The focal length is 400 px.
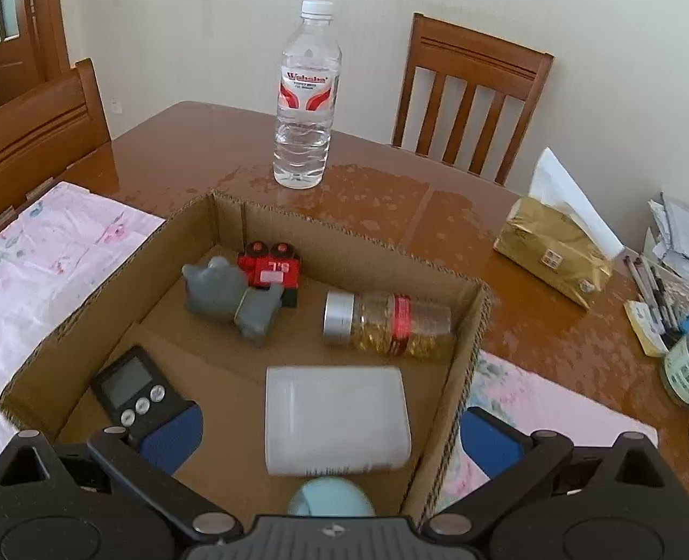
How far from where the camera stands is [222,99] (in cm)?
136.2

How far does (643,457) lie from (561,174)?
1.144ft

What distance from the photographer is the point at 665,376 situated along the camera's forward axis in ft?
1.064

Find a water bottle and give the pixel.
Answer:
(306, 96)

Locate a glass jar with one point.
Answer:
(390, 322)

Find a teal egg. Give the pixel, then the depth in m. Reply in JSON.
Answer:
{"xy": [330, 499], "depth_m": 0.201}

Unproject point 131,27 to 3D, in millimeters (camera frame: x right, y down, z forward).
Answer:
(-863, -1072, 1244)

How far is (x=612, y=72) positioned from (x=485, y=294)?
100.3cm

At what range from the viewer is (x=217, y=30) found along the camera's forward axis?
116.4 cm

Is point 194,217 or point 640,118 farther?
point 640,118

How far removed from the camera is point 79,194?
0.421 metres

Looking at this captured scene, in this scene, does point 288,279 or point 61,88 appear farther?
point 61,88

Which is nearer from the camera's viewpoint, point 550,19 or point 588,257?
point 588,257

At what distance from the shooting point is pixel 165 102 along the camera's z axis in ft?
4.789

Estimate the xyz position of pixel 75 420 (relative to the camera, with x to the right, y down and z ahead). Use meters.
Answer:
(-0.196, 0.098, 0.230)

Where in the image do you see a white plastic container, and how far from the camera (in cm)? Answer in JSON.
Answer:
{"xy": [336, 419], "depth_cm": 21.4}

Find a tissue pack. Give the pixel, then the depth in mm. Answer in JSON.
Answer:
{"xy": [556, 252], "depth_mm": 377}

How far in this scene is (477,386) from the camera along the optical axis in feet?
1.008

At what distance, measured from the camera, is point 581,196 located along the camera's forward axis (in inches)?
13.02

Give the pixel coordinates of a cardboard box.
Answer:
(464, 322)

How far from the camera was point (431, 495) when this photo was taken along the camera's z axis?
17.5 cm

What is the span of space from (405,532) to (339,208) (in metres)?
0.417

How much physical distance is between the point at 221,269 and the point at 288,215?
7.7 cm
